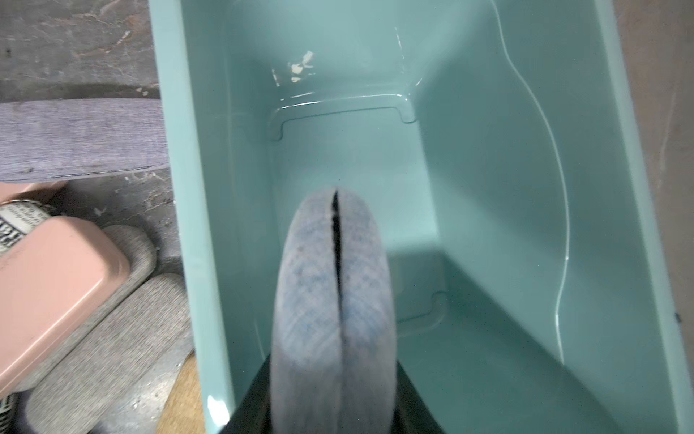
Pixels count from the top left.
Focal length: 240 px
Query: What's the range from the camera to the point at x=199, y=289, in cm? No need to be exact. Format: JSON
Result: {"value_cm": 10}
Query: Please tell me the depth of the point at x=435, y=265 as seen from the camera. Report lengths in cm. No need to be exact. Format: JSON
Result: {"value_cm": 28}
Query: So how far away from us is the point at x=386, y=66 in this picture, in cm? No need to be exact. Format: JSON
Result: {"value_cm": 26}
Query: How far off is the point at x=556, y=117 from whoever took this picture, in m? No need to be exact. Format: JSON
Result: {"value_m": 0.15}
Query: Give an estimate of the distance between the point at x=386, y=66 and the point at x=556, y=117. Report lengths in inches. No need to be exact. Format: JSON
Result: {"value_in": 6}
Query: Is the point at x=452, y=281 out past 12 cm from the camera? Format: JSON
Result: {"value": true}
